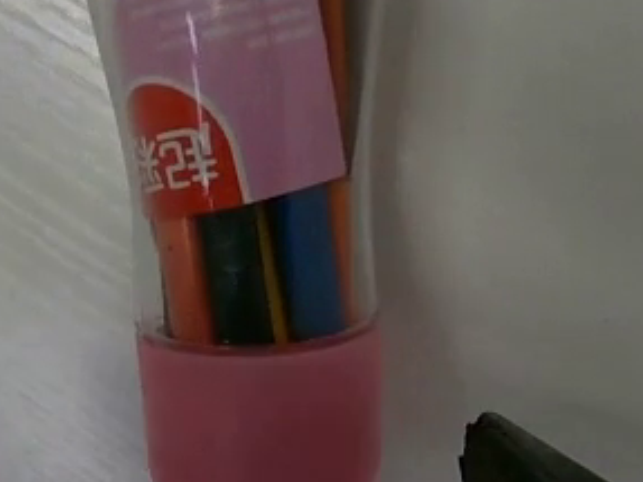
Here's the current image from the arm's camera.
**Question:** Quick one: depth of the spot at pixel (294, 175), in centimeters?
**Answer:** Approximately 13.2 cm.

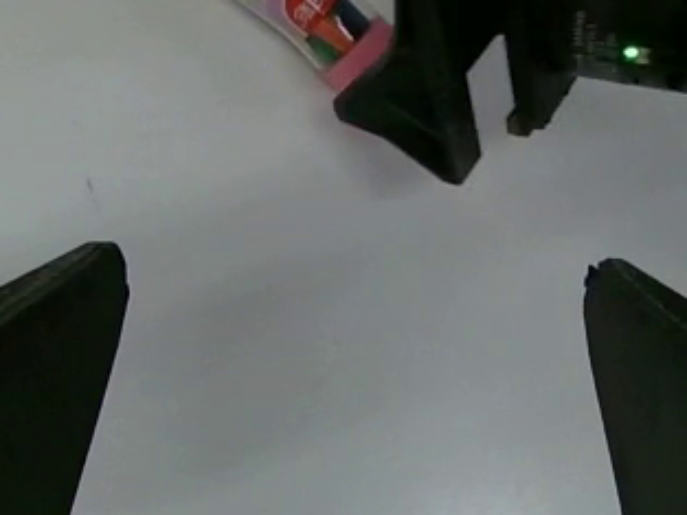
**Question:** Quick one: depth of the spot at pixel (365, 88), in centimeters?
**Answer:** Approximately 36.5 cm.

